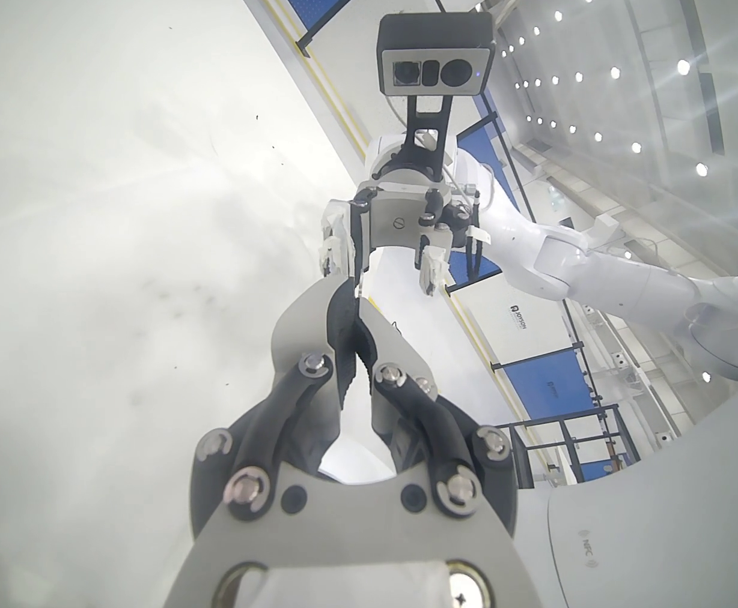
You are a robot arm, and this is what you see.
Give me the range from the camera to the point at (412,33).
The camera is 15.2 centimetres from the point at (412,33).
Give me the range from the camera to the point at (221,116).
The camera is 33.5 centimetres from the point at (221,116).
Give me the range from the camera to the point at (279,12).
The camera is 236.2 centimetres from the point at (279,12).
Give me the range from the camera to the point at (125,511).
The camera is 14.9 centimetres from the point at (125,511).
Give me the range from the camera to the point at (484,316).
The camera is 380.6 centimetres from the point at (484,316).
